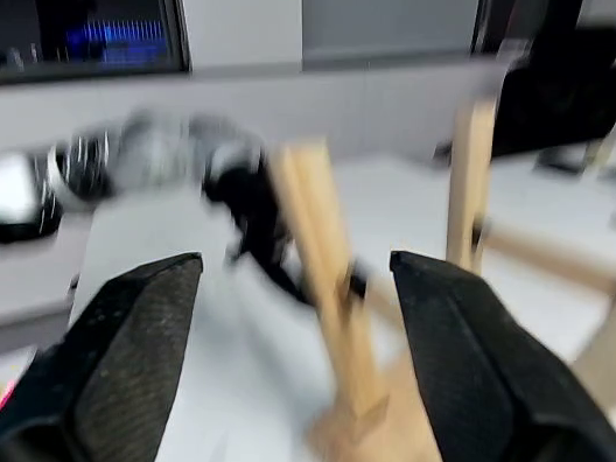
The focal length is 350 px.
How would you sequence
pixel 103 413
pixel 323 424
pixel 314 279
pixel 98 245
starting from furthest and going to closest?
pixel 98 245, pixel 323 424, pixel 314 279, pixel 103 413

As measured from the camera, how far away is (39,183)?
326mm

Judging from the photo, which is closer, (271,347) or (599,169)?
(271,347)

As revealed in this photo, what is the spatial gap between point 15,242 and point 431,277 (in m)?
0.386

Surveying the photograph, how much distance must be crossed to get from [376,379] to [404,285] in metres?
0.166

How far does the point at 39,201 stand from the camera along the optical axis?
0.327 metres

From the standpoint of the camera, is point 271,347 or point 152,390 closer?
point 152,390

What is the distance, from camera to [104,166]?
0.328 meters

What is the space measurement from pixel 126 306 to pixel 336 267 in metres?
0.133

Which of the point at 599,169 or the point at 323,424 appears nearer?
the point at 323,424

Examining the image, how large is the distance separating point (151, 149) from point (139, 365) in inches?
11.33

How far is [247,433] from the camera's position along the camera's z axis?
10.69 inches

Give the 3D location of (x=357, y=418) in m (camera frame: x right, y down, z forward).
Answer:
(0.034, 0.130, 0.242)

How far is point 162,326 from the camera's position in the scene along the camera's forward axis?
7.7cm

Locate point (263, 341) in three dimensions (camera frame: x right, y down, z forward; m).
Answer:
(-0.046, 0.113, 0.361)

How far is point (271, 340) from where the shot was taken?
0.359 metres

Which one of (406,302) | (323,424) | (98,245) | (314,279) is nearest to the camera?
(406,302)

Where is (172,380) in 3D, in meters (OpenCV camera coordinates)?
(-0.031, 0.034, 0.080)

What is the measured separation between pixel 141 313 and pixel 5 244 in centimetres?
35.4

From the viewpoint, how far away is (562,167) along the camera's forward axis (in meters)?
0.764

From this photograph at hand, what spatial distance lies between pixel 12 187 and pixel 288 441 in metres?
0.320

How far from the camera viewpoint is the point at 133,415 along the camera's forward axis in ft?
0.210

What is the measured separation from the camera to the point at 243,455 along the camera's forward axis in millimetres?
257
